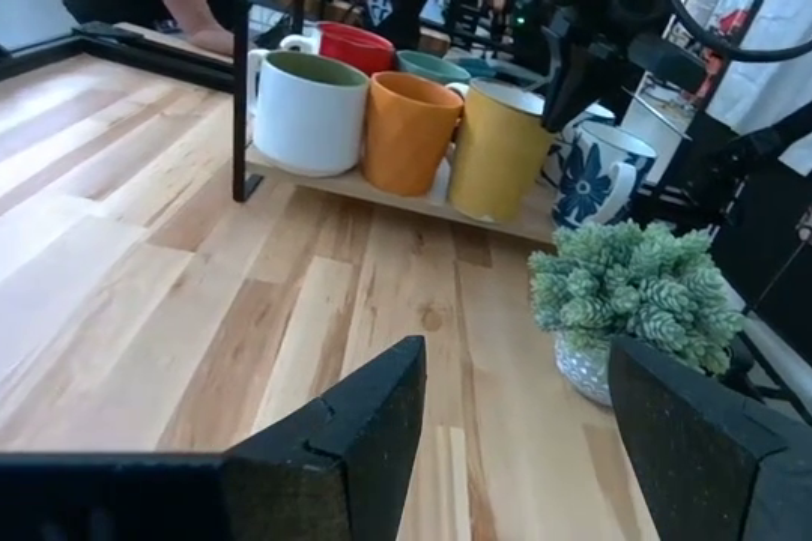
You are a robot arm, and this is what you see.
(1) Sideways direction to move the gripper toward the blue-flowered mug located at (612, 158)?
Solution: Right.
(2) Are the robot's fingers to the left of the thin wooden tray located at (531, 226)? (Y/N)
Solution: Y.
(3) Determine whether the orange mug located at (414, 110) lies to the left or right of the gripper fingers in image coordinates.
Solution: Left.
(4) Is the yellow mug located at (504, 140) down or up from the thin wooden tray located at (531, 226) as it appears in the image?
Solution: Up.
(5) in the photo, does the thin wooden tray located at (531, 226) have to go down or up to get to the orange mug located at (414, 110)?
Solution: Up.
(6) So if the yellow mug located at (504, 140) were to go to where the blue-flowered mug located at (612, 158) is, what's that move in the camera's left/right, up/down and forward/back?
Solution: 0.106 m to the right; 0.013 m down; 0.015 m forward.
